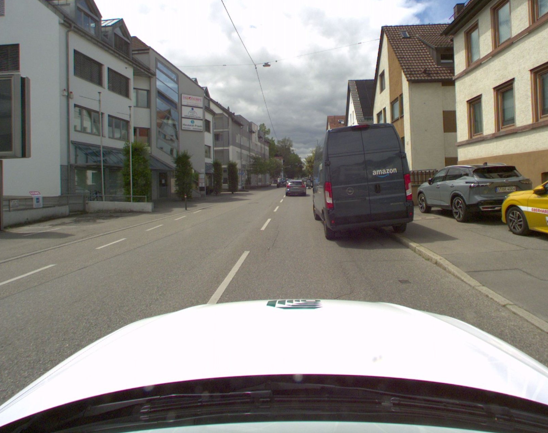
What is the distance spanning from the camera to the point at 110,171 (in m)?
22.7

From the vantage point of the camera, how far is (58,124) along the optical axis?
18.1 metres

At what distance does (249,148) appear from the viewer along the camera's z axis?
62238 millimetres

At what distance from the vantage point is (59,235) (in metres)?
11.0

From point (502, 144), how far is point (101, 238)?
13371mm

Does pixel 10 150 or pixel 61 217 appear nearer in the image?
pixel 10 150

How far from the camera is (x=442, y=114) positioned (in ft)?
62.5

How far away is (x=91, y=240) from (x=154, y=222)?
12.8 feet

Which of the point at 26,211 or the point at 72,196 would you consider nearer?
the point at 26,211

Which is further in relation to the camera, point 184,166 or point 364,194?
point 184,166

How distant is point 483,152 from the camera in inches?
469

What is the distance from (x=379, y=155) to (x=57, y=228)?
11.8 meters

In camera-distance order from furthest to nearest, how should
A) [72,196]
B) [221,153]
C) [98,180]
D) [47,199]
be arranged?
1. [221,153]
2. [98,180]
3. [72,196]
4. [47,199]

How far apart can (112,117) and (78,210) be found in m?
8.03

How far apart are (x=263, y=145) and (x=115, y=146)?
54637 millimetres

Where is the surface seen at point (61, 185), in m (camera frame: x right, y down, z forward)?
(-11.64, -1.75, 18.61)

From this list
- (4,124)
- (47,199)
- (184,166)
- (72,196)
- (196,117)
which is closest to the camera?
(4,124)

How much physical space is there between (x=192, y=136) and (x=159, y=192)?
18.7ft

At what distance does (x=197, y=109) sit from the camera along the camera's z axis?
29.3 meters

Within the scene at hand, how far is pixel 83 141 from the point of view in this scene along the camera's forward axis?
1998 centimetres

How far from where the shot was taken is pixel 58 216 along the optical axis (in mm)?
15954

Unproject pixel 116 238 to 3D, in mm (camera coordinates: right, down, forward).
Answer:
(-4674, 599, 10235)

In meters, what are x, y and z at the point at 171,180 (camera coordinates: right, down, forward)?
(-8.75, -3.14, 28.70)
